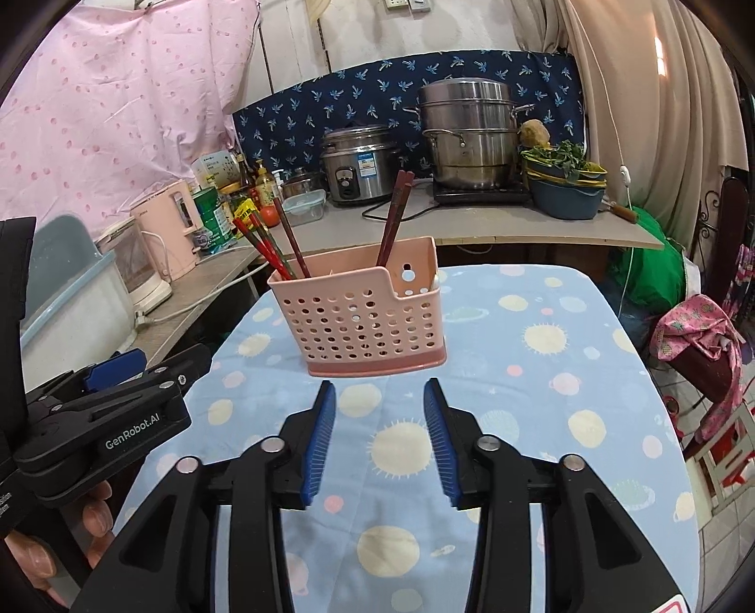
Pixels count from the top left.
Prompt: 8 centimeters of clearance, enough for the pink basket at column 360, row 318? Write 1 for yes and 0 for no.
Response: 0

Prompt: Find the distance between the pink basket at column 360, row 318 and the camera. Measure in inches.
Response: Estimated at 12.5 inches.

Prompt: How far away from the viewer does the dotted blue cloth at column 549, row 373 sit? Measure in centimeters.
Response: 30.2 centimeters.

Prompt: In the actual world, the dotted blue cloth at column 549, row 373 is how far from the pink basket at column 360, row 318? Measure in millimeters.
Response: Roughly 232 millimeters in a straight line.

